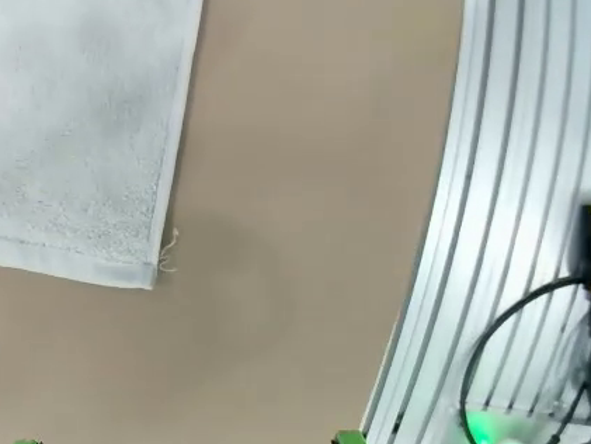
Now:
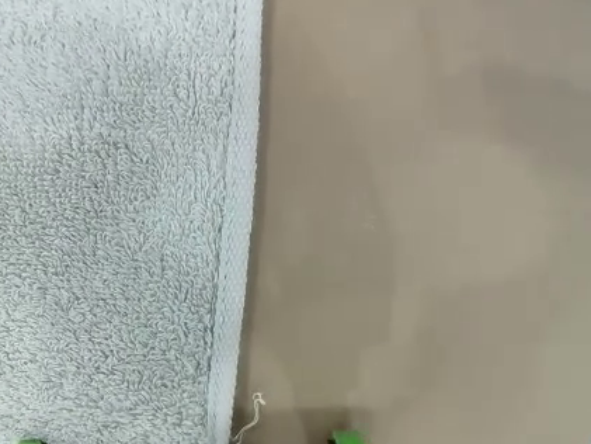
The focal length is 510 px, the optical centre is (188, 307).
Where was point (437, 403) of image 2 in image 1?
[270, 251]
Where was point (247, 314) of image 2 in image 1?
[172, 185]
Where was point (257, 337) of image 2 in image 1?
[176, 197]
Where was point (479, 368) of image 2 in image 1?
[296, 236]
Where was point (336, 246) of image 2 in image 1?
[215, 159]
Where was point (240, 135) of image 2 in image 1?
[177, 106]
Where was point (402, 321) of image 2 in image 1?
[248, 200]
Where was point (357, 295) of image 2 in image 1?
[225, 184]
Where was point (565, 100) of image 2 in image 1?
[359, 97]
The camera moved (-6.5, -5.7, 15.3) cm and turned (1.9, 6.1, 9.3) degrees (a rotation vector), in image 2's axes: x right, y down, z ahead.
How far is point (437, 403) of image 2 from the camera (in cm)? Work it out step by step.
Same point in image 1: (270, 251)
Lens distortion: too large to triangulate
Depth ≈ 14.2 cm
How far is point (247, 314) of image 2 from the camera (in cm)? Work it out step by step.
Same point in image 1: (172, 185)
Lens distortion: small
With the camera's turn undone = (172, 185) rotated by (-1.9, -6.1, -9.3) degrees = (99, 210)
Parallax in x = 99 − 247 = -148 px
Pixels from centre = 99 − 188 = -89 px
Depth = (focal length × move right − pixels from centre × move ahead) ÷ parallax = (510 × (-6.5) − (-89) × 15.3) ÷ (-148) = (-3315 − (-1361.7)) ÷ (-148) = -1953.3 ÷ (-148) = 13.2 cm
